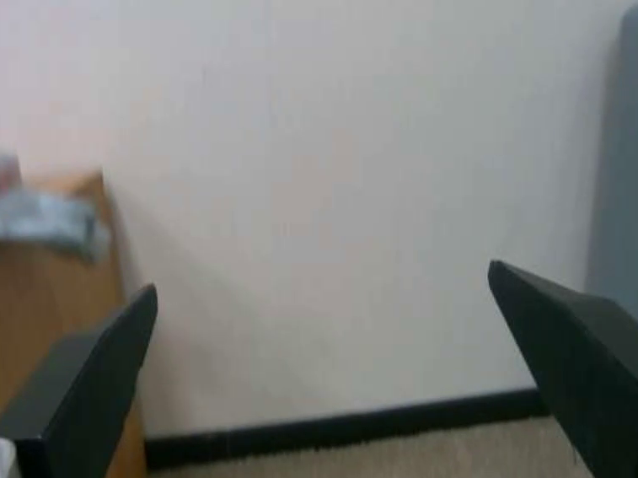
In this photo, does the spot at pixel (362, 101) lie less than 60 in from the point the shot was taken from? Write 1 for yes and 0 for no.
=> 1
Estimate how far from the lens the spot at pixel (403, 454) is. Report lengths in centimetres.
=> The camera is 77.0 cm from the spot at pixel (403, 454).
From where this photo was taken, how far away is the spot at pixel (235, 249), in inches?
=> Estimated at 27.0 in.
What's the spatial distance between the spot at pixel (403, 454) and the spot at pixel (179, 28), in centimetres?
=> approx 67.1 cm
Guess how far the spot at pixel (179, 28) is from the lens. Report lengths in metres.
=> Approximately 0.602 m.
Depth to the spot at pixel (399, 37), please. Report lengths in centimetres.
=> I'd say 64.2 cm.
